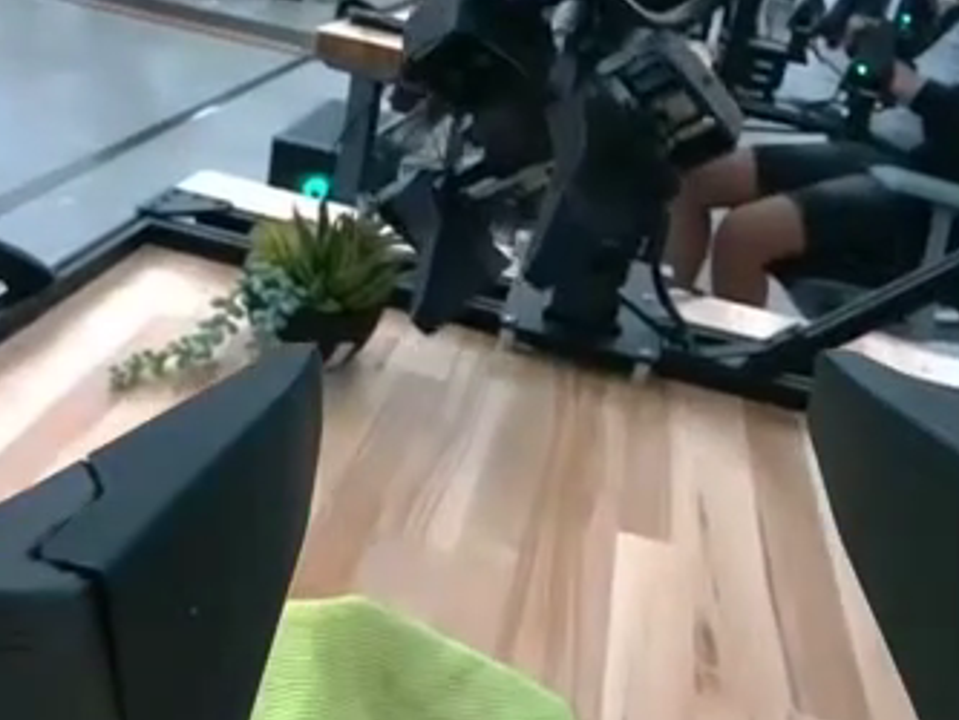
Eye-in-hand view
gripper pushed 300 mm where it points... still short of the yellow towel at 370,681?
no
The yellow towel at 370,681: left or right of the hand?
left
